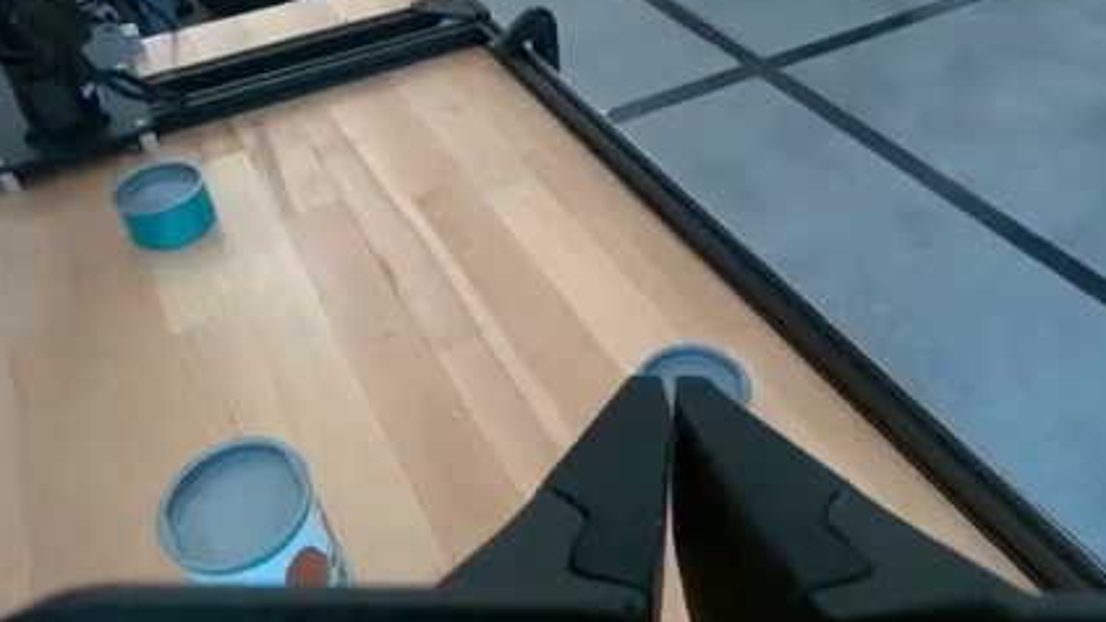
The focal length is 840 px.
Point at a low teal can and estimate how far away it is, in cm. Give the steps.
Position in the image: (163, 197)
Edges: (123, 220), (207, 190)
Size in pixels = sqrt((207 - 123)^2 + (220 - 190)^2) = 89 px
True size ≈ 6.0 cm
Distance = focal length * true size / size in pixels = 840 * 6.0 / 89 = 56.6 cm
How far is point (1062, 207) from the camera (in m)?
2.02
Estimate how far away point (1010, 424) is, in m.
1.55
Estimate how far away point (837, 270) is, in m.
1.86
